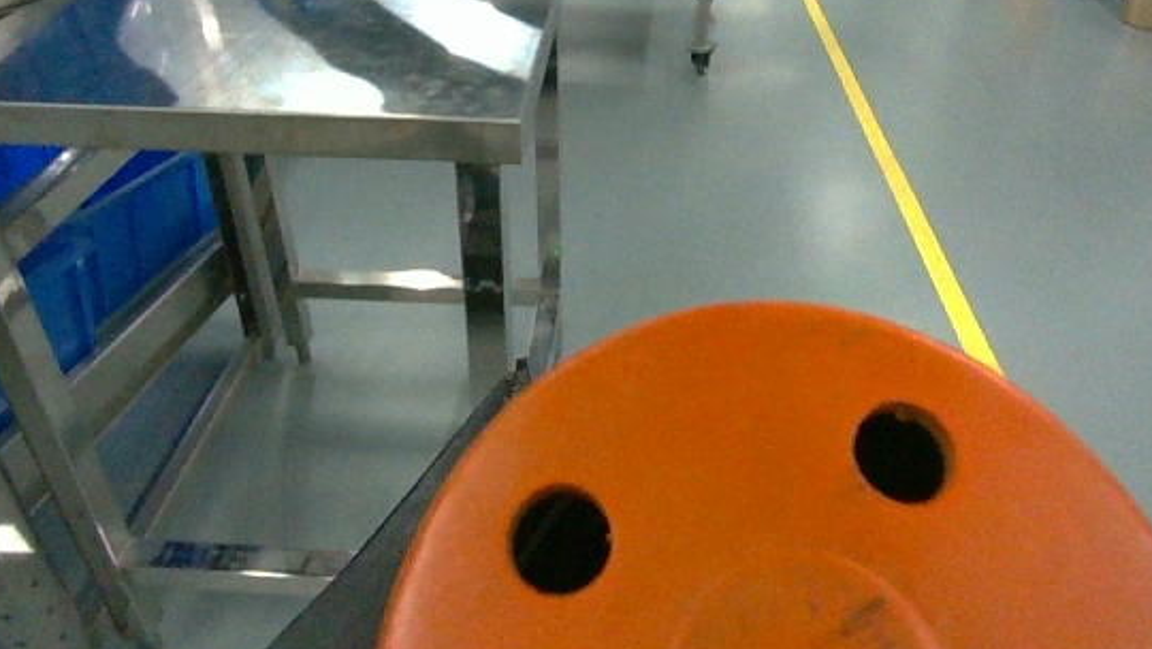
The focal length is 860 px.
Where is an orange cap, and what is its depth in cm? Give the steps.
Position in the image: (803, 536)
Endpoints: (434, 502), (1136, 502)
Apparent size = 1136 - 434 = 702 px
Physical size ≈ 5.7 cm
Depth = focal length * physical size / apparent size = 860 * 5.7 / 702 = 7.0 cm
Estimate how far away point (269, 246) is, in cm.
146.2
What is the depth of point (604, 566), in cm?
7.2
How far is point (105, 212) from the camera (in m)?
1.230
